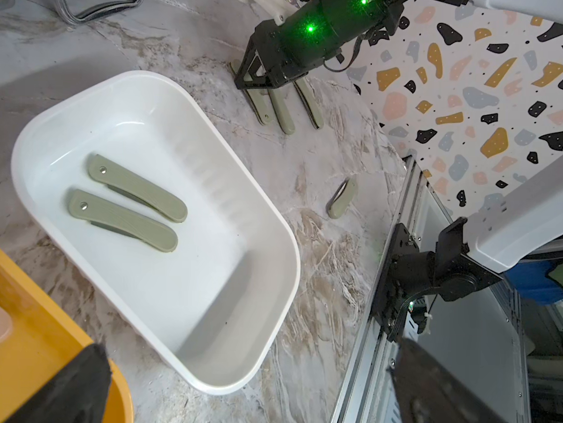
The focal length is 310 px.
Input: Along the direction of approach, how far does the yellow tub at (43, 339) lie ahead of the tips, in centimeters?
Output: Close to 8.7 centimeters.
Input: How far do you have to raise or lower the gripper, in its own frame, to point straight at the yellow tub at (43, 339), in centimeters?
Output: Go 10.6 centimeters down.
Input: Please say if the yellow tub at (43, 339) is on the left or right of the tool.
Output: Looks like left.
